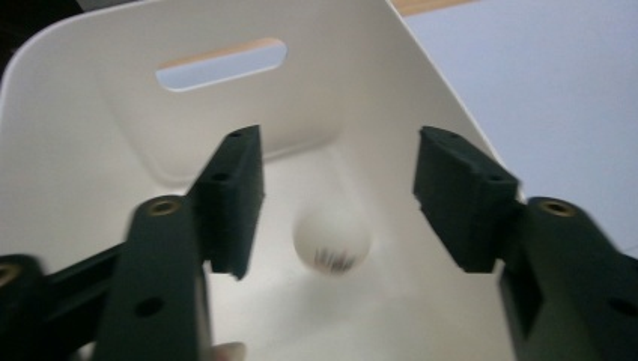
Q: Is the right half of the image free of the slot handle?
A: Yes
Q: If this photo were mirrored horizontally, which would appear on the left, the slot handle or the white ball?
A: The white ball
